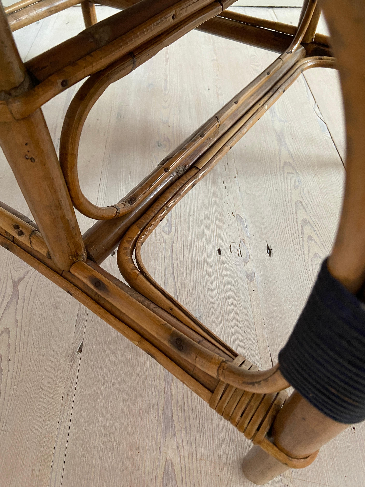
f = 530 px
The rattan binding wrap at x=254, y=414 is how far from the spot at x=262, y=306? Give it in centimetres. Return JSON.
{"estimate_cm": 23.5}
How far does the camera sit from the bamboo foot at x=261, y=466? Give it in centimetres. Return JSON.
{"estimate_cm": 41.3}
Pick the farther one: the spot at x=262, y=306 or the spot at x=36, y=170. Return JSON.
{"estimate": "spot at x=262, y=306"}
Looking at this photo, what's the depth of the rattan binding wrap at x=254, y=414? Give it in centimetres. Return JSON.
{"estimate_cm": 35.6}
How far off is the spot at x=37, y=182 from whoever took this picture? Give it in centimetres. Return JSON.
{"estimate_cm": 34.1}
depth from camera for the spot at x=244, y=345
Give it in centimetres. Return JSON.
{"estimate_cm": 54.9}
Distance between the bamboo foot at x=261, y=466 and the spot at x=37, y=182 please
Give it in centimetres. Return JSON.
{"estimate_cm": 27.5}
